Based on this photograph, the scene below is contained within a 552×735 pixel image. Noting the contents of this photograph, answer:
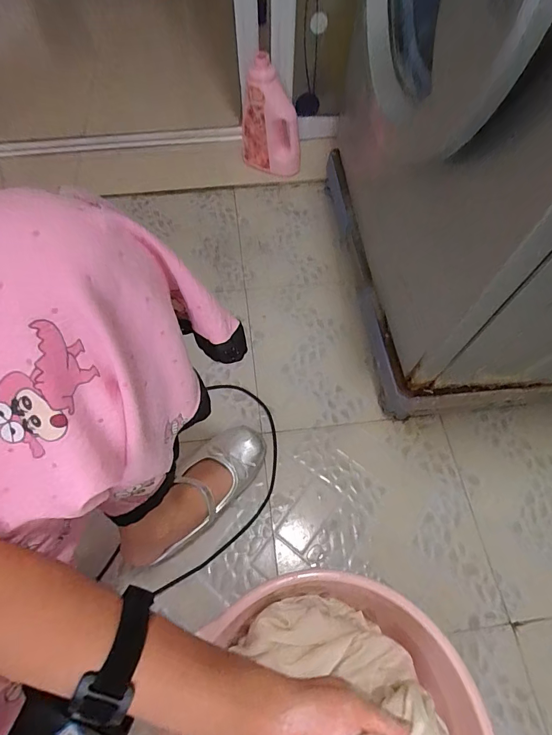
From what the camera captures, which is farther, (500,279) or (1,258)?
(500,279)

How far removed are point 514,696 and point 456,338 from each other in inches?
17.68

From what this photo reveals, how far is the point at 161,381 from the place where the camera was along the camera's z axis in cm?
30.5

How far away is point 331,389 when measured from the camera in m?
0.687

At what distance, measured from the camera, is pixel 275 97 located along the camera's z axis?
30.68 inches

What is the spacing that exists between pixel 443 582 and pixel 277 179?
0.840 m

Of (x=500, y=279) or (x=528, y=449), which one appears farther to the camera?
(x=528, y=449)

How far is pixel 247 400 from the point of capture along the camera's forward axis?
0.678 m

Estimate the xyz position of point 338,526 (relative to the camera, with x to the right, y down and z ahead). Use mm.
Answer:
(92, 235, 594)

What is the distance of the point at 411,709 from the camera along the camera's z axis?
324mm

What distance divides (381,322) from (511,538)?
1.225 feet

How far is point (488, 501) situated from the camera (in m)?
0.604

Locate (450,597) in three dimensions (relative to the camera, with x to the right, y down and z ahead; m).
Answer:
(0.237, 0.312, 0.543)

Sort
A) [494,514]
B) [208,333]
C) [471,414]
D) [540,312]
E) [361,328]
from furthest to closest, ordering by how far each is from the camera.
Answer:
1. [361,328]
2. [471,414]
3. [494,514]
4. [540,312]
5. [208,333]

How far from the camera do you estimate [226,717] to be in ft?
0.920

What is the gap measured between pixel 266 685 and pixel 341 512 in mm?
324

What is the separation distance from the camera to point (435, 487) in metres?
0.614

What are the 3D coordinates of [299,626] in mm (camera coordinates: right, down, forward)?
(25, 282, 436)

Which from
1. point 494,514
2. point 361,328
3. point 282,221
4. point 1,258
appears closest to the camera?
point 1,258

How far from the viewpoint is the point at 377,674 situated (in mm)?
416

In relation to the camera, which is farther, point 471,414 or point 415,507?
point 471,414

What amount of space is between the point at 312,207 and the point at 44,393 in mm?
829

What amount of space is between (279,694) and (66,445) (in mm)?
237
